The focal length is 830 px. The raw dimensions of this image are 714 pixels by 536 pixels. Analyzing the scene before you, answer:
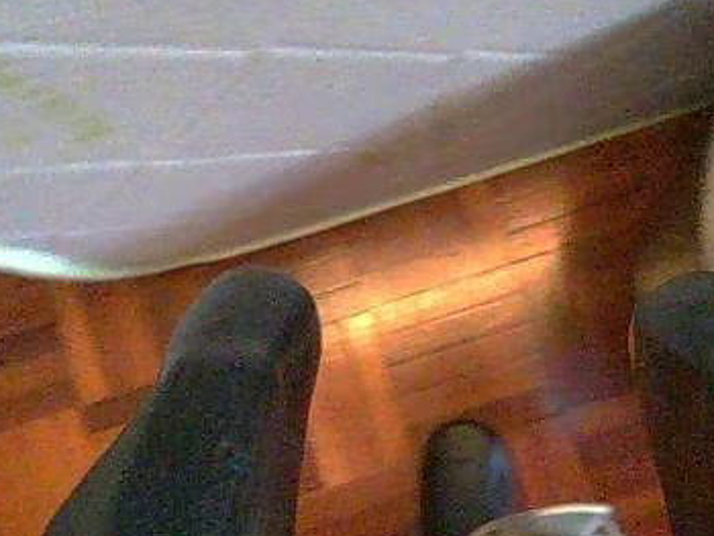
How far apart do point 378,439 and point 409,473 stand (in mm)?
35

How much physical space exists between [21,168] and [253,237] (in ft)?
0.89

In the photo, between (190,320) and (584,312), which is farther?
(584,312)

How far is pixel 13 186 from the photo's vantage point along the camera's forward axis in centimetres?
36.3

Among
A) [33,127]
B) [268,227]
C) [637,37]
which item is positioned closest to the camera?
[33,127]

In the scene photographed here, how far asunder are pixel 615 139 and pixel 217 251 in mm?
307

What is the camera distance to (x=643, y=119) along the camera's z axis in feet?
1.97

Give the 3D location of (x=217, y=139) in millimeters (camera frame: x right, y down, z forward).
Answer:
(-62, -56, 373)

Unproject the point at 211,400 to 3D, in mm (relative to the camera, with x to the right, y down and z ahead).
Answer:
(-13, 12, 73)

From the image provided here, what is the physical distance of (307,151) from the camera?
1.403 feet

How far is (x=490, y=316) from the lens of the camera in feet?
2.05

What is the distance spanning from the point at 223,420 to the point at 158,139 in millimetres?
300

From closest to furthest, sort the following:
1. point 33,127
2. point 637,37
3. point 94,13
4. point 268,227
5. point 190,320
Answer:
point 190,320 → point 94,13 → point 33,127 → point 637,37 → point 268,227

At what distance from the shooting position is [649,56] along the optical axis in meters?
0.42

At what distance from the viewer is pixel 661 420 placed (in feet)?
0.31

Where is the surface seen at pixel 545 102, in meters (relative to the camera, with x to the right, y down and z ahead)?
(0.106, -0.093, 0.463)

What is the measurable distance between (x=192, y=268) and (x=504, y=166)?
0.811 feet

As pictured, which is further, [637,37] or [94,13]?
[637,37]

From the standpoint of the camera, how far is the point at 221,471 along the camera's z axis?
0.216 ft

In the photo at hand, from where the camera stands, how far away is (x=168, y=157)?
1.250ft

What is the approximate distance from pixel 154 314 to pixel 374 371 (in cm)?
17.3

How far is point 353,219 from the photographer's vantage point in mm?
644

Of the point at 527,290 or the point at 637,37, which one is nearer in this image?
the point at 637,37
